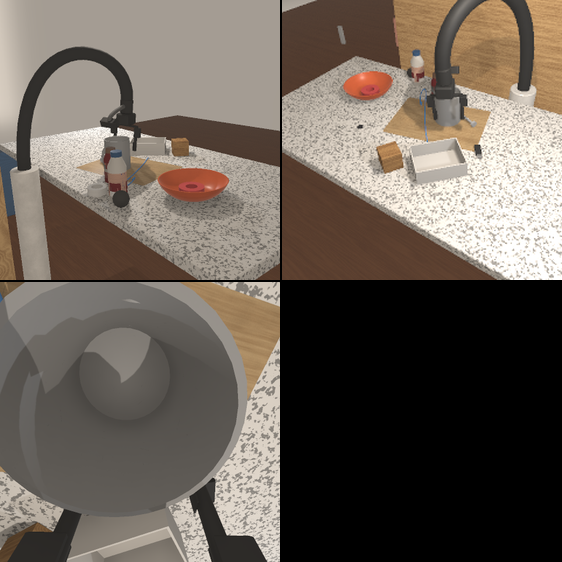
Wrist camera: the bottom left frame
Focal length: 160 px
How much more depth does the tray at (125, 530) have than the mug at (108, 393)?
About 3.7 cm.
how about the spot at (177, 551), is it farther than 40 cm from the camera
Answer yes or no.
No.
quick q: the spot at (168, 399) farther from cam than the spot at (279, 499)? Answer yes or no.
No.
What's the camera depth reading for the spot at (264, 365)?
About 14.6 cm.
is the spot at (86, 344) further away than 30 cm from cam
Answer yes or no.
No.
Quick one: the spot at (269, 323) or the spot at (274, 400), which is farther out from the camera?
The spot at (274, 400).
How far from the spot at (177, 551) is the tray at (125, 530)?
About 11.1 cm.
